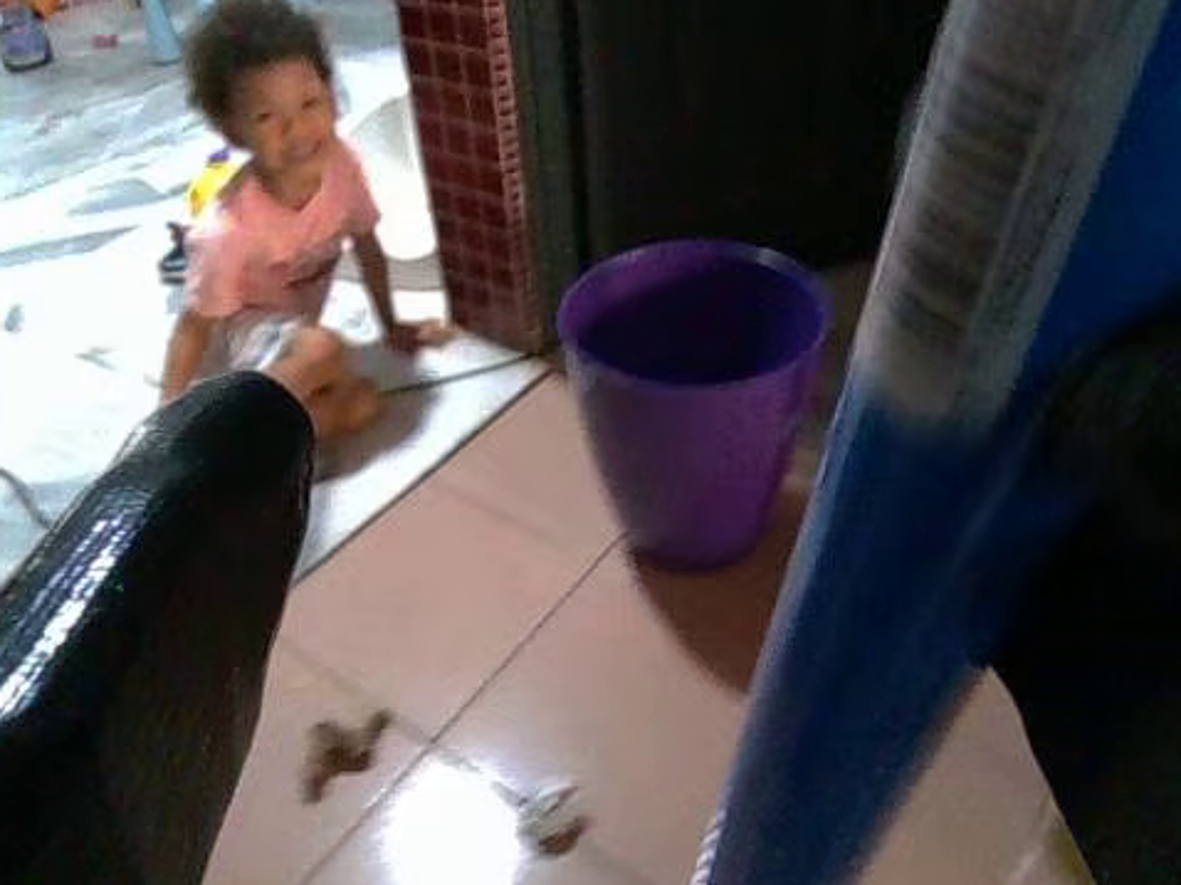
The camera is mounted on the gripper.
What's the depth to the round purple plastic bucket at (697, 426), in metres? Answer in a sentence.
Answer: The distance from the camera to the round purple plastic bucket at (697, 426) is 0.912 metres.
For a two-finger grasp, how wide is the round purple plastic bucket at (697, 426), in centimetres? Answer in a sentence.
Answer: The round purple plastic bucket at (697, 426) has a width of 22.4 centimetres.
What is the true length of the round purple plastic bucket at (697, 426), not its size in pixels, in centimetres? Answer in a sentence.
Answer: Based on the photo, the length of the round purple plastic bucket at (697, 426) is estimated at 33.0 centimetres.
